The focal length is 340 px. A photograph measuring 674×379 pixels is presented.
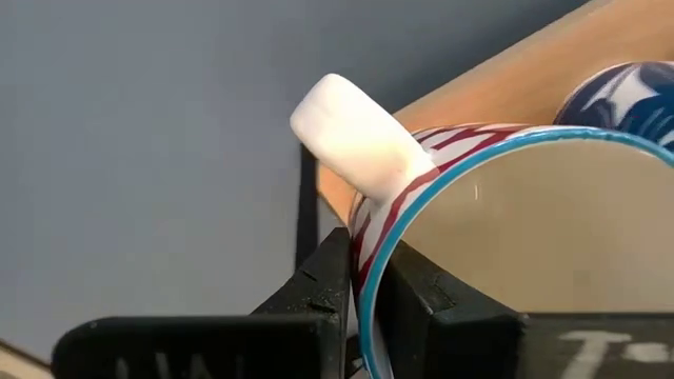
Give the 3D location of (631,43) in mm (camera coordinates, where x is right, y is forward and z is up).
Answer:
(140, 161, 69)

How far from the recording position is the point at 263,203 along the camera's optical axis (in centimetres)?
23.9

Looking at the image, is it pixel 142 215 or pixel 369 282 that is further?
pixel 142 215

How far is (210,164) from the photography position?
0.221m

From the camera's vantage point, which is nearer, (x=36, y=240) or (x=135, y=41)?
(x=135, y=41)

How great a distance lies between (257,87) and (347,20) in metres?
0.062

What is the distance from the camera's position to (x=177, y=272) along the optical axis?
265 millimetres

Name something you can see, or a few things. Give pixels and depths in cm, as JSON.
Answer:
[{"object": "white handle", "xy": [356, 134], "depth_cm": 8.5}, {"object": "blue-patterned mug", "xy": [632, 90], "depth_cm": 13.9}]

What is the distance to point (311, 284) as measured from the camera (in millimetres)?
69

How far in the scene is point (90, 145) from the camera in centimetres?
20.9

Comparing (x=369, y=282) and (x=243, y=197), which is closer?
(x=369, y=282)

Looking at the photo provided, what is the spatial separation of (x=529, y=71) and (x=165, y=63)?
18.8cm

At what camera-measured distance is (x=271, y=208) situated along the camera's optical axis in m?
0.241

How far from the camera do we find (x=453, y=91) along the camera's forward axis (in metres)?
0.166

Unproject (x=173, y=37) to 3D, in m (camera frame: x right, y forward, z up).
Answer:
(-0.086, 0.182, 0.081)

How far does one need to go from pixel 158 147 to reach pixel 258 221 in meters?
0.081

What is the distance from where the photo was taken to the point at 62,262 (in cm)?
25.4

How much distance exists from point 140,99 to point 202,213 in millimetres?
83
